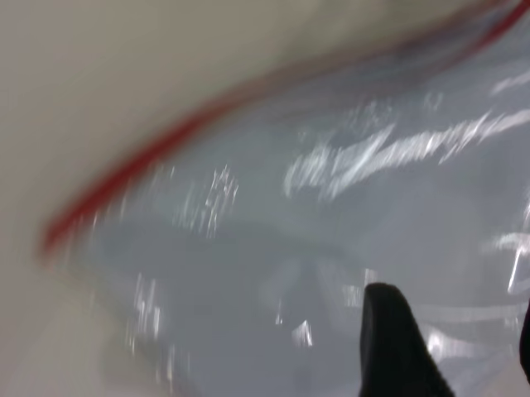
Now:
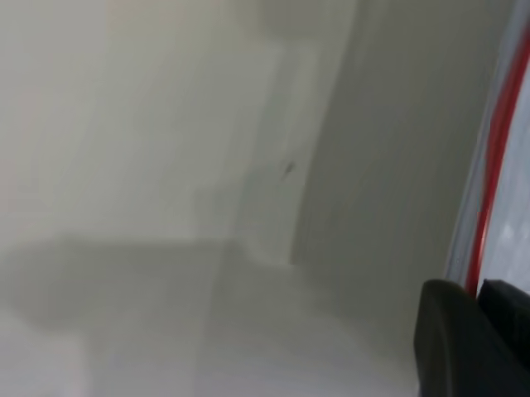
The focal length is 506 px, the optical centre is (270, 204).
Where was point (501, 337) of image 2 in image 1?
on the gripper
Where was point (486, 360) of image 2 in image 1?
on the gripper
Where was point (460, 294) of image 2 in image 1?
on the gripper
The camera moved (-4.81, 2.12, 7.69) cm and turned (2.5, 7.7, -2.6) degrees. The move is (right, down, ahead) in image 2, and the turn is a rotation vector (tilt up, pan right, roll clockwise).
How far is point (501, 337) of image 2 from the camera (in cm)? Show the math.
Match in image 1: it moves with the camera, so can't triangulate
Depth by eye ≈ 10.2 cm
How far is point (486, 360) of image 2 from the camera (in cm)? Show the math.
Match in image 1: it moves with the camera, so can't triangulate
Depth by eye ≈ 9.2 cm
